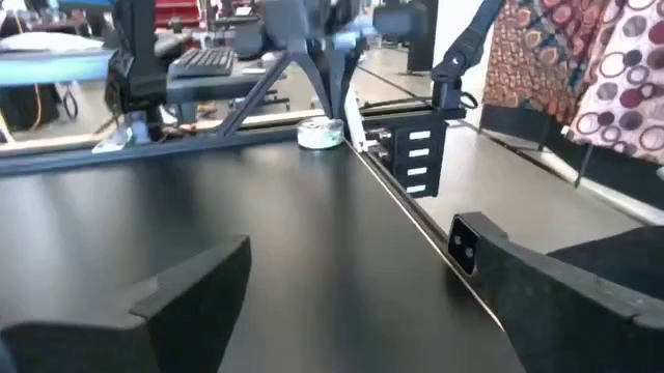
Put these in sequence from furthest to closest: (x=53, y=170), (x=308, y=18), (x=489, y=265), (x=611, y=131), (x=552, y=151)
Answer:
1. (x=552, y=151)
2. (x=611, y=131)
3. (x=53, y=170)
4. (x=308, y=18)
5. (x=489, y=265)

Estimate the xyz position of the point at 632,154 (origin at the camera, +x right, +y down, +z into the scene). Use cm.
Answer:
(158.9, -18.6, 177.4)

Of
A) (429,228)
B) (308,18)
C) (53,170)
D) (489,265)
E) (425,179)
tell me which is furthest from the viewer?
(425,179)

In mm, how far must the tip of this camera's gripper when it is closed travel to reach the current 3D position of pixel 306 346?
174

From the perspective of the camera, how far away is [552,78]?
224.2cm

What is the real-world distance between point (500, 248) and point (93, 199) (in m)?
0.518

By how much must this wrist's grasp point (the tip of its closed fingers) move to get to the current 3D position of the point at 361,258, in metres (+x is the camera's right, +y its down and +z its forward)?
(0.016, 0.049, 0.224)

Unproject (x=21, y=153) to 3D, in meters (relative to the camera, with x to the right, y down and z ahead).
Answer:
(-0.539, -0.062, 0.571)

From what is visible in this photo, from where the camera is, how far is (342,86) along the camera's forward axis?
1.094 feet

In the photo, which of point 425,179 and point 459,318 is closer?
point 459,318

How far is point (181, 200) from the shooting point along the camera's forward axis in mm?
443

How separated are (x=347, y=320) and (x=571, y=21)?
8.563 feet

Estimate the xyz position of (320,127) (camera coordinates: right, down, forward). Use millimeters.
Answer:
(-26, -109, 596)

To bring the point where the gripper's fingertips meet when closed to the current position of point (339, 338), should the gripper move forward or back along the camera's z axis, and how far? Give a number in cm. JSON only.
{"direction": "forward", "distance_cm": 14.6}

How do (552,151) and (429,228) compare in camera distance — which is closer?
(429,228)

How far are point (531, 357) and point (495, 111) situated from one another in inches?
118.26

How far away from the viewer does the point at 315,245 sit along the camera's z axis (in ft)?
1.167

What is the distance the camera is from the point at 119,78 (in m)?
0.542

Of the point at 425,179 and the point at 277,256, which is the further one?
the point at 425,179

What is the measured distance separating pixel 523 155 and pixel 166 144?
99.08 inches

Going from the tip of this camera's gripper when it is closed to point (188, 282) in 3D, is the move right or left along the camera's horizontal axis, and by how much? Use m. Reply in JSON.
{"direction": "left", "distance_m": 0.041}

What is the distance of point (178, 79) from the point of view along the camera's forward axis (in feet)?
2.939

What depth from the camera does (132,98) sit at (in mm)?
559

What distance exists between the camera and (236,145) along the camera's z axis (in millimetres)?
612

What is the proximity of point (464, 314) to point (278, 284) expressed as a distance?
0.161m

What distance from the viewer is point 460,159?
95.49 inches

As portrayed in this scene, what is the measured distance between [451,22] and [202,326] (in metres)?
4.092
